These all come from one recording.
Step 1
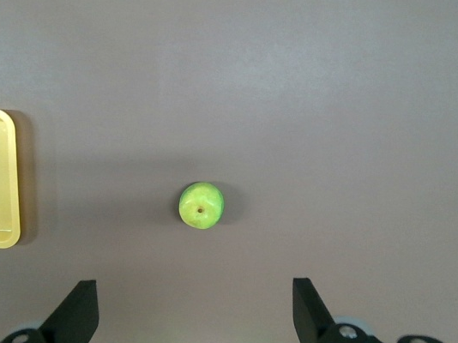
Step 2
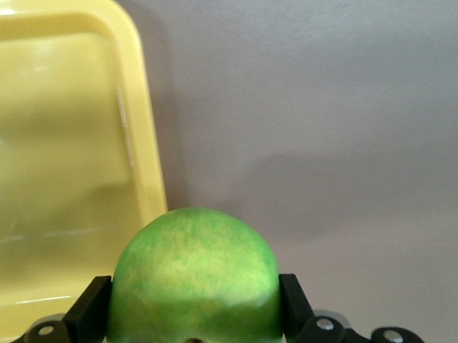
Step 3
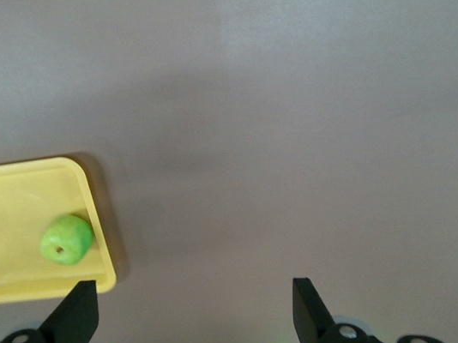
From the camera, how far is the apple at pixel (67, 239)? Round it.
52 centimeters
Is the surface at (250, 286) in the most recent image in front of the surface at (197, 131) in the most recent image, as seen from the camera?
no
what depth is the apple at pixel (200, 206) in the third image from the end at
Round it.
57 centimeters
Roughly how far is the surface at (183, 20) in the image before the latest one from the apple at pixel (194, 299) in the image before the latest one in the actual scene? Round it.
19 centimeters
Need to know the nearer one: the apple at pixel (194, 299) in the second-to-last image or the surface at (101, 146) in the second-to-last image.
the apple at pixel (194, 299) in the second-to-last image
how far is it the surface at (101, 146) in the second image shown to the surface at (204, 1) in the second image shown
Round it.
13 centimeters
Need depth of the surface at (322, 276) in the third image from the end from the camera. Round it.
67 centimeters
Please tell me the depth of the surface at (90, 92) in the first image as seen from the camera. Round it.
59 centimeters
